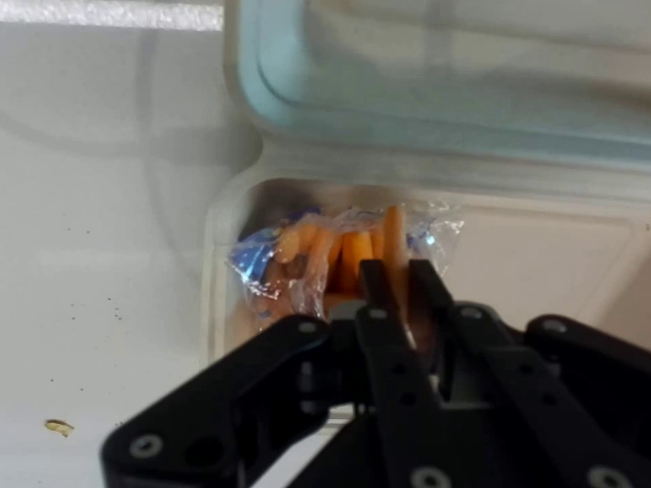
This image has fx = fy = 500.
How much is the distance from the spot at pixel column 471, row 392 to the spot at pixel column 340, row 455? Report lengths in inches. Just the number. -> 1.5
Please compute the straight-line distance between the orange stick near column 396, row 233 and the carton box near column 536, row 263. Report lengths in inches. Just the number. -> 4.5
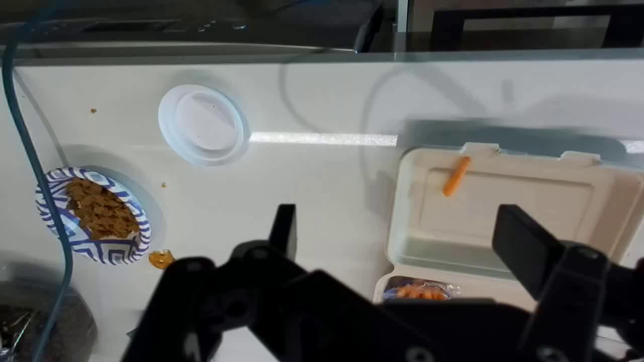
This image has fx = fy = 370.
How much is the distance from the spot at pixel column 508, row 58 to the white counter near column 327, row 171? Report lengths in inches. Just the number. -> 8.1
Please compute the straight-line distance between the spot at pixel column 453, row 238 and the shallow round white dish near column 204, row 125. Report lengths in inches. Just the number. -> 12.1
